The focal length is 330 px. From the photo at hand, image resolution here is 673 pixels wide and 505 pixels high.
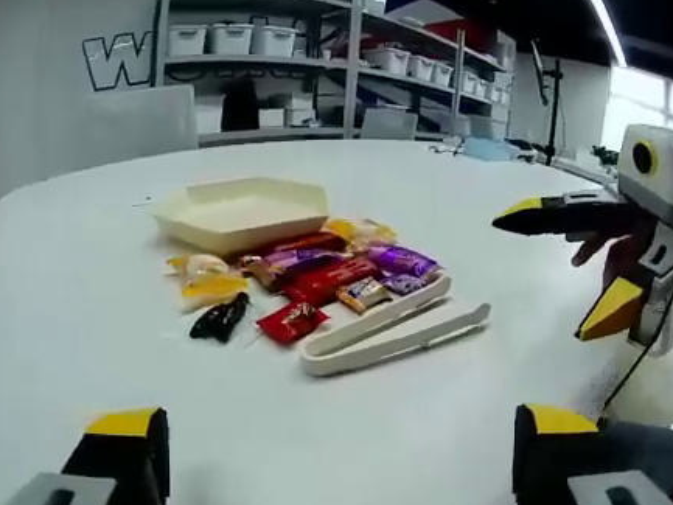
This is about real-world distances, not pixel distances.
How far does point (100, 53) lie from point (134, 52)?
0.923ft

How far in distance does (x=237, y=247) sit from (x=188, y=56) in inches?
78.04

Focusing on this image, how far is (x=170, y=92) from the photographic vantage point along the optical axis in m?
0.97

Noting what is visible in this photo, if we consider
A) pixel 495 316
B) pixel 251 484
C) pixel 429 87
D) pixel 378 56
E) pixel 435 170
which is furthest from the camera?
pixel 429 87

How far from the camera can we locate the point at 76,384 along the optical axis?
0.471ft

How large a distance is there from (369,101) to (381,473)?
3545mm

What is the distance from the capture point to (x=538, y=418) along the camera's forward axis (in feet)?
0.28

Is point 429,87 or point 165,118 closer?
point 165,118

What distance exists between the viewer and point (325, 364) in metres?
0.18

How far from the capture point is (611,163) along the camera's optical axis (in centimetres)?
250.6

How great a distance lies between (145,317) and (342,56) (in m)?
2.92

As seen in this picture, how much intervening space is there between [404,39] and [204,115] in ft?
7.12

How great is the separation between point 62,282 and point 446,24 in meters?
4.53

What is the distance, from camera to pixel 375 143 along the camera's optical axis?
4.262 ft

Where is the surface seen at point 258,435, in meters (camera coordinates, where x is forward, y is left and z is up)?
(0.139, 0.038, -0.089)

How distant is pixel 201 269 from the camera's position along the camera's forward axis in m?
0.24

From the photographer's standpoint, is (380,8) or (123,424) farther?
(380,8)

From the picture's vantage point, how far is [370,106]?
10.264 ft

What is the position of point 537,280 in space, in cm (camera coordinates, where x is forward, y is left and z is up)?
(29.9, -21.1, -2.7)

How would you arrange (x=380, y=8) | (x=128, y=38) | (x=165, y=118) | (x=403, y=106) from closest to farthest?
1. (x=165, y=118)
2. (x=128, y=38)
3. (x=380, y=8)
4. (x=403, y=106)

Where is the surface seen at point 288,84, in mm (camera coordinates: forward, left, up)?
(2711, 439, 1538)

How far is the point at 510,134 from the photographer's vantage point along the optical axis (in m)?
4.62

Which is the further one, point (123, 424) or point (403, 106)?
point (403, 106)
